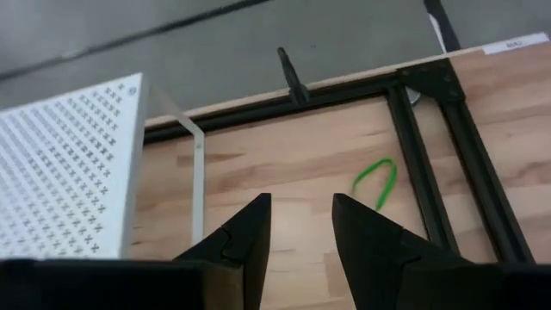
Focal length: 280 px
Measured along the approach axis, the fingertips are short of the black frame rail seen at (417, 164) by 198 mm.
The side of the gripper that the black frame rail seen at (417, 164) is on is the right.
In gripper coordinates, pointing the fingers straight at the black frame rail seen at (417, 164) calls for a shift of 148 mm right and 64 mm down.
